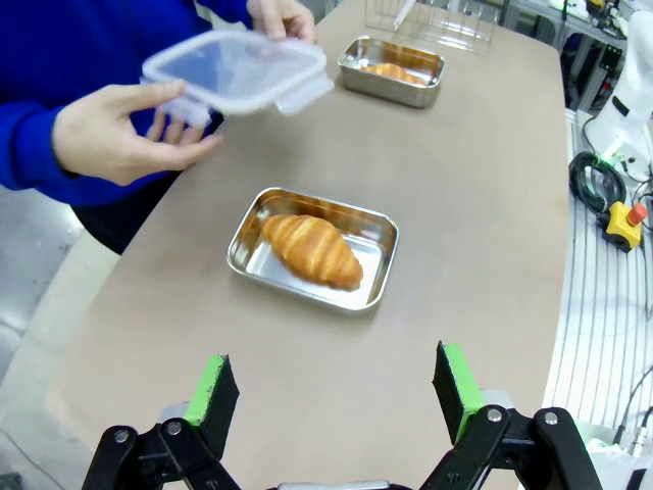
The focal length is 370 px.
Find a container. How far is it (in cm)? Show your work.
Location: (370, 232)
Edge pixels: (242, 220), (388, 272)
Apparent span = √((388 - 242)² + (272 - 220)²) = 155 px
Physical span ≈ 19.1 cm
Depth = focal length × physical span / apparent span = 370 × 19.1 / 155 = 45.6 cm
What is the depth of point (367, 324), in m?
0.432
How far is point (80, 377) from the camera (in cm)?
39.8
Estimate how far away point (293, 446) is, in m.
0.364
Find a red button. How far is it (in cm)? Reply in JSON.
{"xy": [638, 213], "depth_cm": 54.9}
